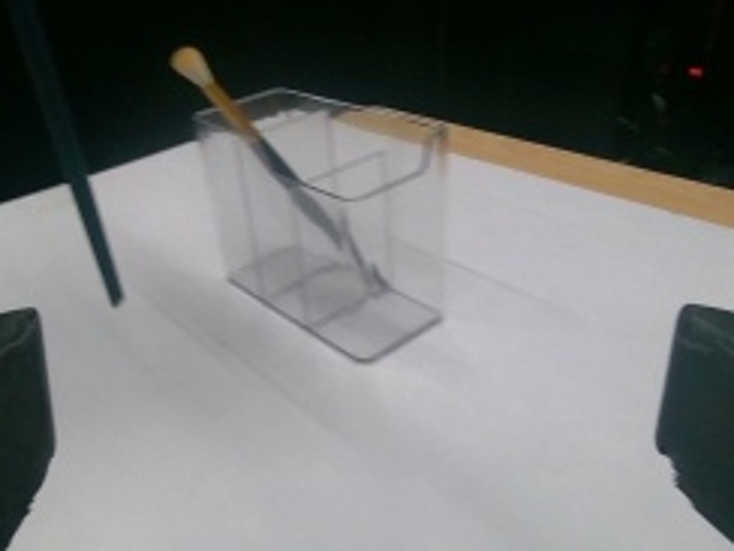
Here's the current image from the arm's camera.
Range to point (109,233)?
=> It's 45.6 centimetres away.
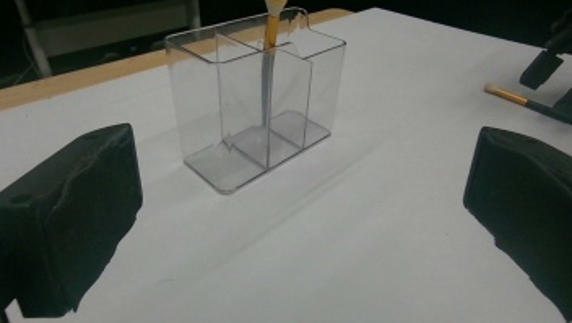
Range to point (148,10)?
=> It's 166.0 centimetres away.
